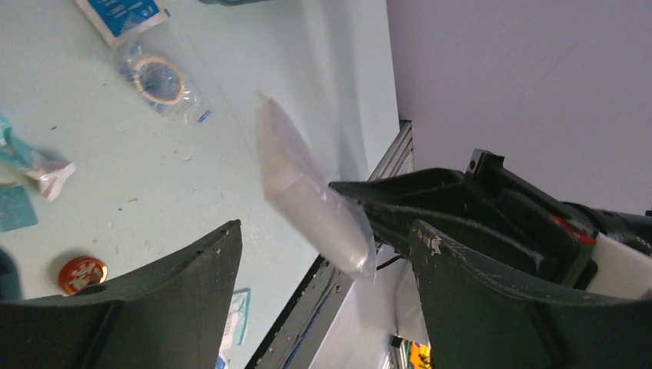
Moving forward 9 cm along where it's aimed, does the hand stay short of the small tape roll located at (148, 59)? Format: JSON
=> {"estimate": true}
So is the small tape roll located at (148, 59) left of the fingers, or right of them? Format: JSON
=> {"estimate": "left"}
